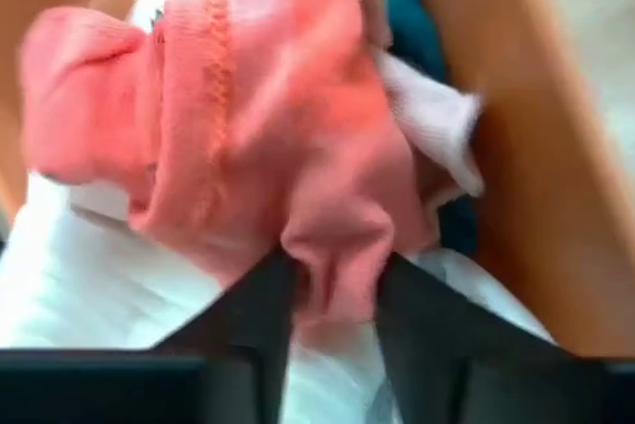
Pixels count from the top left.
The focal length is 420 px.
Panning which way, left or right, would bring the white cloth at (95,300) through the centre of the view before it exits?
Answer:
left
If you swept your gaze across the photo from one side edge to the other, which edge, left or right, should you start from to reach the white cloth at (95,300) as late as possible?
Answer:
right
